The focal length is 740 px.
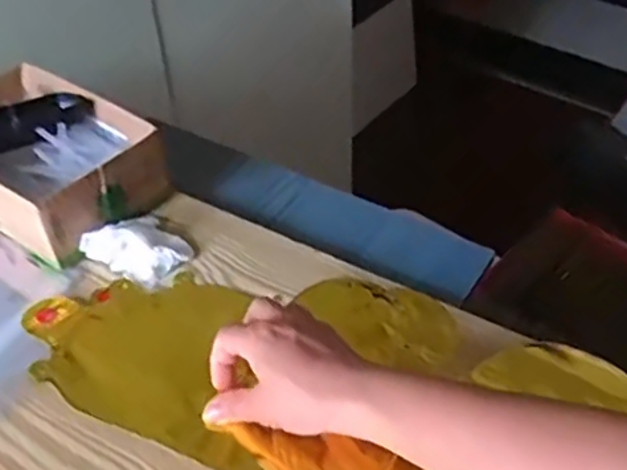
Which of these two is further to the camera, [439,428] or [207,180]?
[207,180]

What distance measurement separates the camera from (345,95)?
1.676 metres

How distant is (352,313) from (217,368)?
0.112 meters

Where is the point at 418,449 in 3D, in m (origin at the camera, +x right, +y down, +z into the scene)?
(0.060, 0.123, 0.413)

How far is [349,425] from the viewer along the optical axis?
0.430 metres

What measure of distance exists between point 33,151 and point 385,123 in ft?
5.771

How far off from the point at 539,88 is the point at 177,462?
77.82 inches

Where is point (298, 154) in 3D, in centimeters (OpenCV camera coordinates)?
(-3.3, -18.7, 175.4)

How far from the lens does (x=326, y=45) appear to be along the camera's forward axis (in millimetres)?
1638

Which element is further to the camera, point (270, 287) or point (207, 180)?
point (207, 180)

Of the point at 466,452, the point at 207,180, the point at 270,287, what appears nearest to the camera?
the point at 466,452

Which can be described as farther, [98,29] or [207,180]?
[98,29]

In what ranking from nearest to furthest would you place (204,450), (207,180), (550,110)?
(204,450) < (207,180) < (550,110)

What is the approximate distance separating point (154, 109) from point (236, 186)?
1.246 ft

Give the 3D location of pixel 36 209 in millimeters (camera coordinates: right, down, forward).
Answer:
(-205, -18, 574)

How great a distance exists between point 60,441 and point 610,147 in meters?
1.764

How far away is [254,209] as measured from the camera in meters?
0.701

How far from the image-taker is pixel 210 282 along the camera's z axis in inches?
23.88

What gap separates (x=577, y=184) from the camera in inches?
80.74

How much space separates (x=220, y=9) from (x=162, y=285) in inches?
45.92

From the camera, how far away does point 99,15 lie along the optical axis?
95.7 centimetres

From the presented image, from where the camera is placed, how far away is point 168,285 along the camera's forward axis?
60.0 centimetres

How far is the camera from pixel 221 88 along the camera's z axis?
67.18 inches
